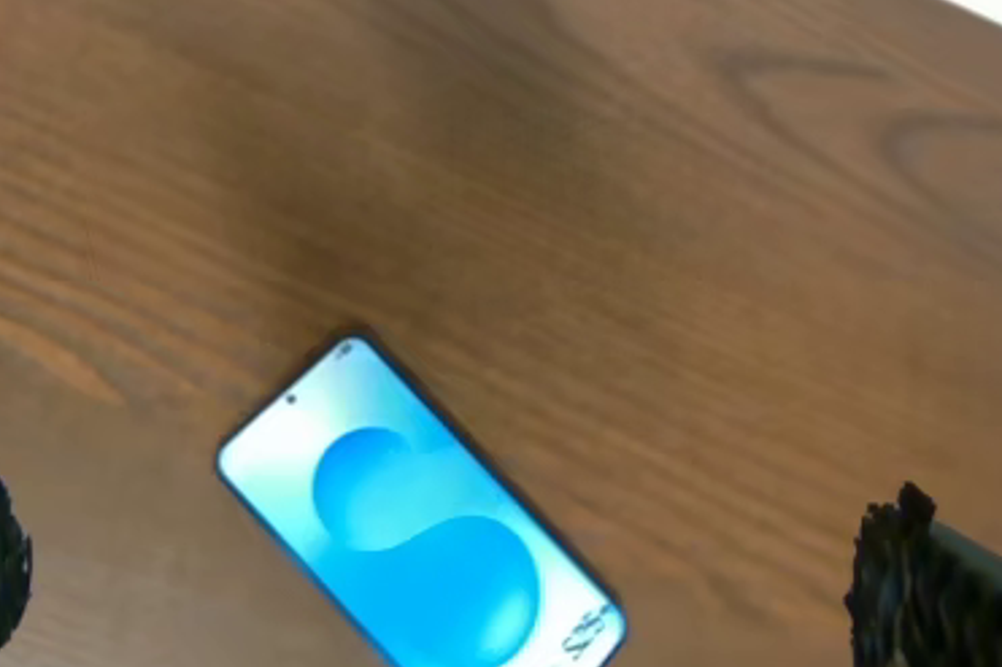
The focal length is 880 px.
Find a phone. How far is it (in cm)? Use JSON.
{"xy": [490, 617], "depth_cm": 32.4}
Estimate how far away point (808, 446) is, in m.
0.386
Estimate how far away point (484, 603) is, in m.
0.324
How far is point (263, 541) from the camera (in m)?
0.317
